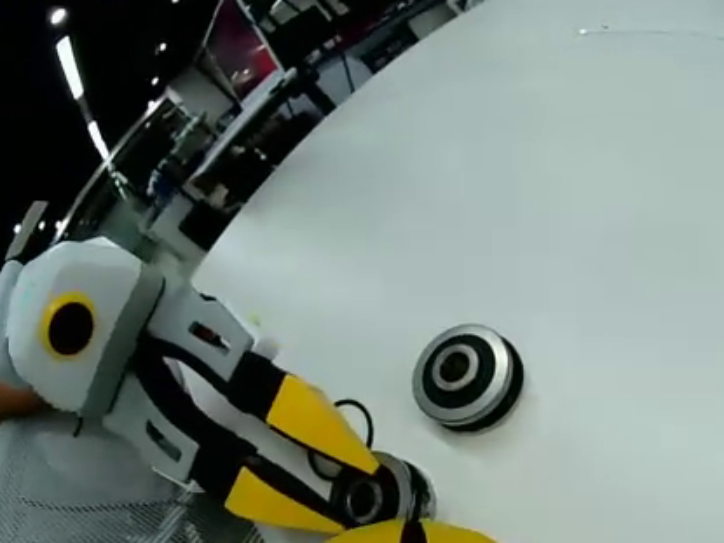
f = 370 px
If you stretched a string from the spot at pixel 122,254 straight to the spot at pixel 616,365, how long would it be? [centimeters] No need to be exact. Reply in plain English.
The vector from the spot at pixel 122,254 to the spot at pixel 616,365 has a length of 21 centimetres.
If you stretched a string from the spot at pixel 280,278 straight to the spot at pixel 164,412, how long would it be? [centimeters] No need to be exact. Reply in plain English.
The vector from the spot at pixel 280,278 to the spot at pixel 164,412 has a length of 20 centimetres.
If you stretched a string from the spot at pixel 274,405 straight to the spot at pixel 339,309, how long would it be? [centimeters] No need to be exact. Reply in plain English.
The vector from the spot at pixel 274,405 to the spot at pixel 339,309 has a length of 11 centimetres.
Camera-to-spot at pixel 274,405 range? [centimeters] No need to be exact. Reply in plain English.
In this image, the depth of the spot at pixel 274,405 is roughly 13 centimetres.
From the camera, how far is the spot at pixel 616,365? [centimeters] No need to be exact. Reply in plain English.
Relative to the camera, the spot at pixel 616,365 sits at a depth of 11 centimetres.
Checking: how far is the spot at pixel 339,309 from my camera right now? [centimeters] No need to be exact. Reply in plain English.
The distance from the camera to the spot at pixel 339,309 comes out to 24 centimetres.
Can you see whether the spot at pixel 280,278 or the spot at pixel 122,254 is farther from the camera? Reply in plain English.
Between the spot at pixel 122,254 and the spot at pixel 280,278, the one that lies farther from the camera is the spot at pixel 280,278.
